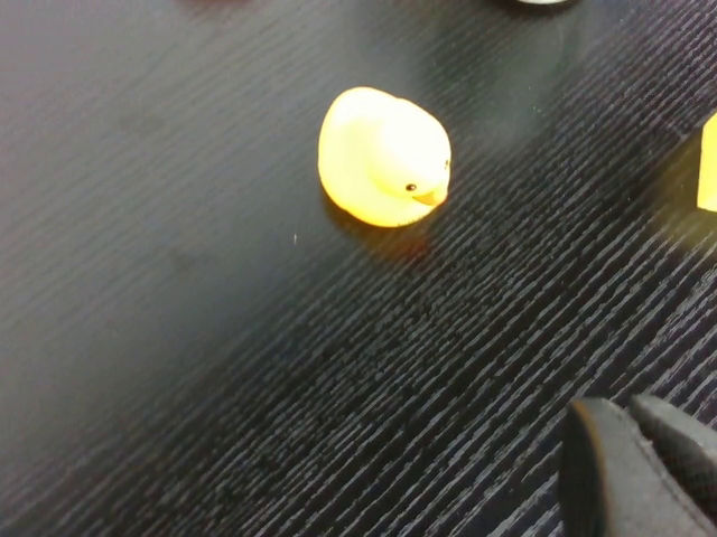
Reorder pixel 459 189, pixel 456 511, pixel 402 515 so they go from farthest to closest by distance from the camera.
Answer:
pixel 459 189 → pixel 456 511 → pixel 402 515

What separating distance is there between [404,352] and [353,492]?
15.5cm

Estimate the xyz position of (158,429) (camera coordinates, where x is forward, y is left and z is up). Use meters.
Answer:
(0.221, 0.065, -0.050)

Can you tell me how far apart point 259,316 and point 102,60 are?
4.82 inches

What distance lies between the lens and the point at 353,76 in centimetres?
27.2

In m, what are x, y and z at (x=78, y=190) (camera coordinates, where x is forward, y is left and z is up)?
(0.249, 0.102, 0.031)

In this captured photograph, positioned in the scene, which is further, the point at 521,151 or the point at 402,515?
the point at 521,151

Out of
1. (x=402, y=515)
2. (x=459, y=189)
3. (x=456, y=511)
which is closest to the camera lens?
(x=402, y=515)

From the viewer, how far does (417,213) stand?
0.240 metres

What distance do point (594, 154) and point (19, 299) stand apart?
21.5cm

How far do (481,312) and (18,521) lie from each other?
0.163 m

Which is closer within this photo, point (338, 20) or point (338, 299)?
point (338, 299)

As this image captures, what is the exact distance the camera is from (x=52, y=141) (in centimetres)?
25.5

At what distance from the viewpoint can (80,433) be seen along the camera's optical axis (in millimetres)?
220

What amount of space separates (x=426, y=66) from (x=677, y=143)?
0.337ft

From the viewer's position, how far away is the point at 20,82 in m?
0.263

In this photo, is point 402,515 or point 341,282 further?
point 341,282

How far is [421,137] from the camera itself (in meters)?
0.219

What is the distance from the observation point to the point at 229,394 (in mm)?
226

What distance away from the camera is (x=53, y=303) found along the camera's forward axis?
23.4 centimetres

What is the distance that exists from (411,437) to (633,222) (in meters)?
0.191

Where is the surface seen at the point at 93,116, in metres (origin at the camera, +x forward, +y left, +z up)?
(0.260, 0.101, 0.060)

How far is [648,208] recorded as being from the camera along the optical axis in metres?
0.258
